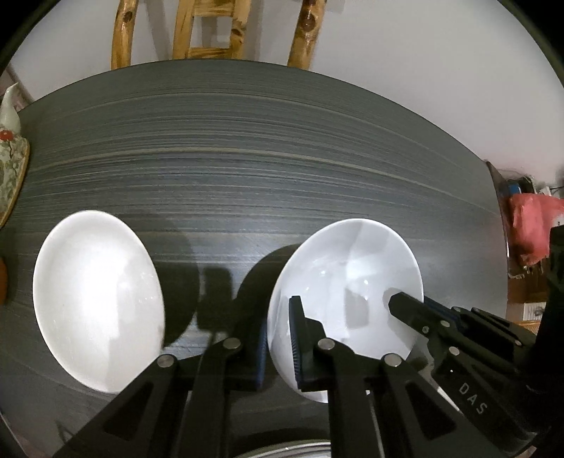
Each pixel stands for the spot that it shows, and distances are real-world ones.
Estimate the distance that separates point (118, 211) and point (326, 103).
roughly 9.9 inches
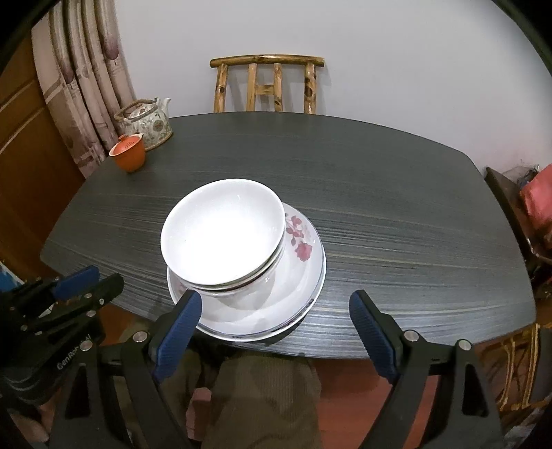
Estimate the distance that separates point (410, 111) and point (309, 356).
roughly 33.2 inches
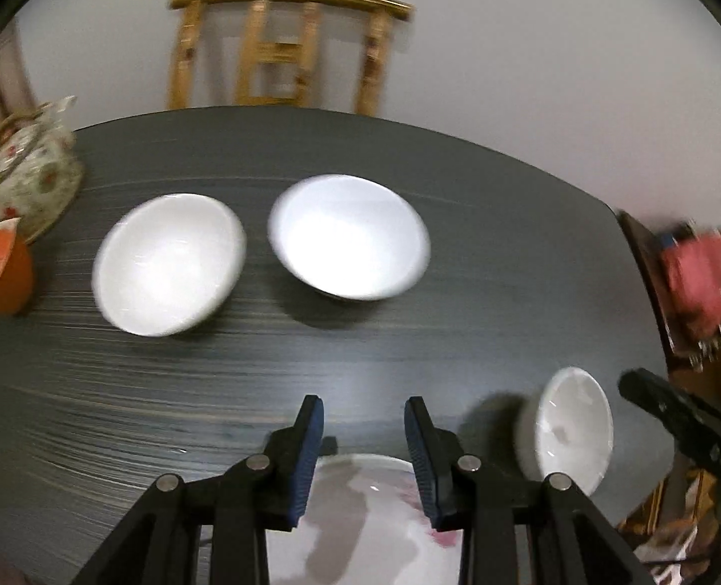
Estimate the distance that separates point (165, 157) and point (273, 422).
roughly 12.4 inches
